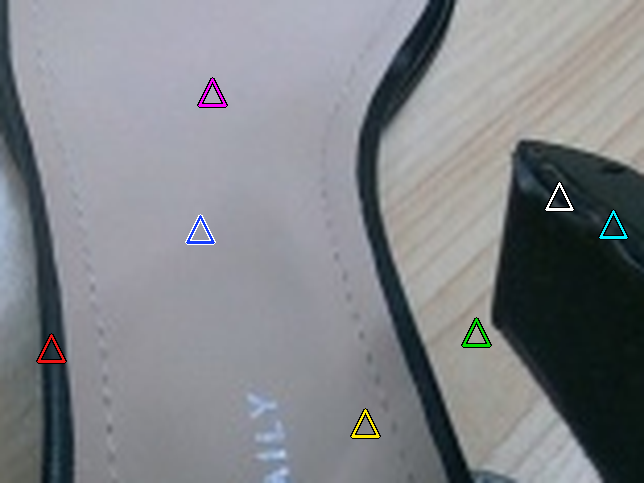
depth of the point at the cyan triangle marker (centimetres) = 8.1
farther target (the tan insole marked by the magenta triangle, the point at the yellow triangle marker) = tan insole marked by the magenta triangle
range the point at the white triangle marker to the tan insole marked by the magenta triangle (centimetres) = 6.5
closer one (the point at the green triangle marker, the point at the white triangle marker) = point at the white triangle marker
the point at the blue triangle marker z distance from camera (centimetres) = 11.9
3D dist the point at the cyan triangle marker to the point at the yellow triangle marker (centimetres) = 4.2
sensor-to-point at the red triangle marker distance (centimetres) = 10.4
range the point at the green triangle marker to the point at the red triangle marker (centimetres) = 8.5
